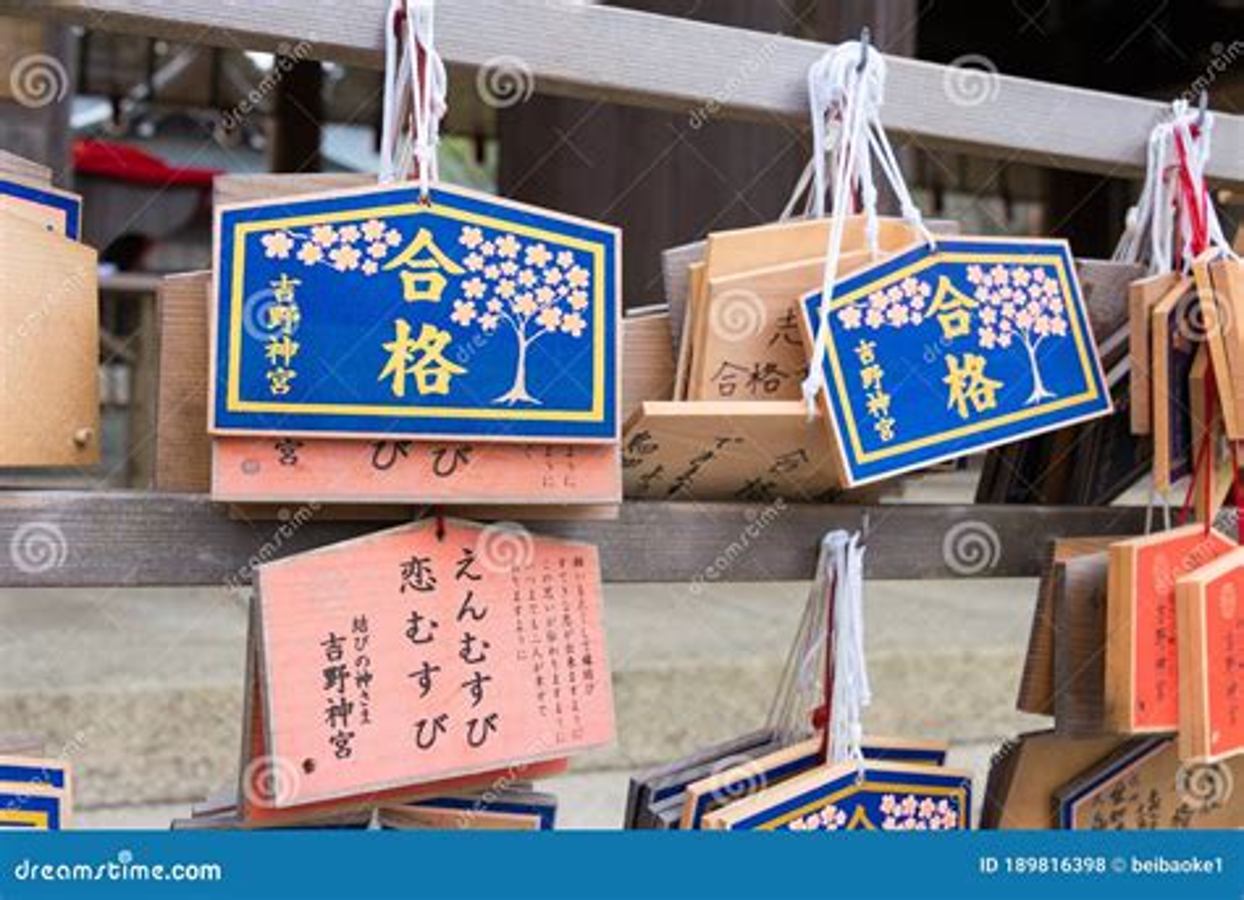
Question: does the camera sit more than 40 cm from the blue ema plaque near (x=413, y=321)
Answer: Yes

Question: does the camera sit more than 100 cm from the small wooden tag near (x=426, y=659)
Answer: No

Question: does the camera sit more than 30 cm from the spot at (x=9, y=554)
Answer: Yes

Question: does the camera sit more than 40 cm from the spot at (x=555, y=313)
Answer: Yes

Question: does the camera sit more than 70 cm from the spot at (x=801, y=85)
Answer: Yes

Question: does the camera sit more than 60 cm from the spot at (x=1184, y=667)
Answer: Yes

